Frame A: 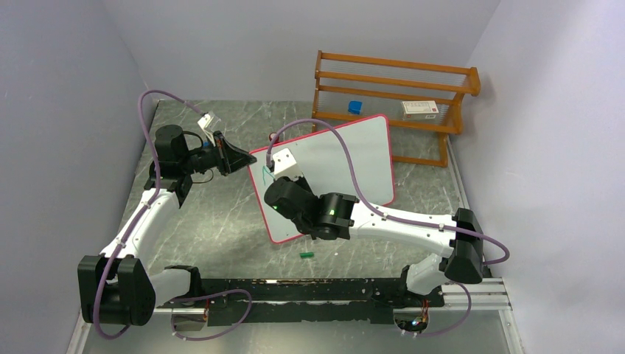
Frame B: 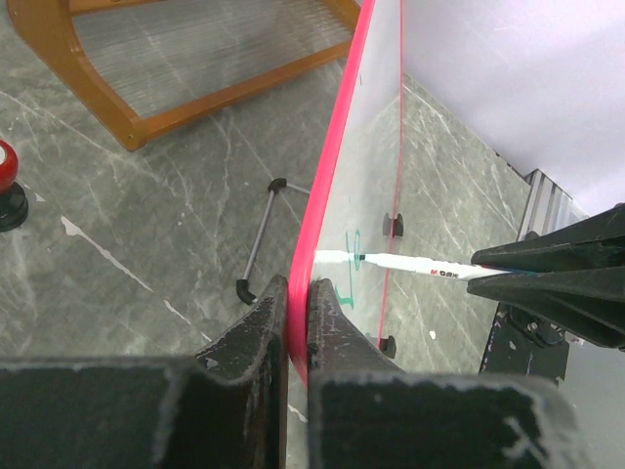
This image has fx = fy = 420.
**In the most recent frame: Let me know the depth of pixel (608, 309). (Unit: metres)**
0.196 metres

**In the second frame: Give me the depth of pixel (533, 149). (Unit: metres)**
0.787 metres

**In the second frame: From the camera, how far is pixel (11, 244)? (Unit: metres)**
0.337 metres

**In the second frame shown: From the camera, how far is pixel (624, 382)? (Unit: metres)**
0.604 metres

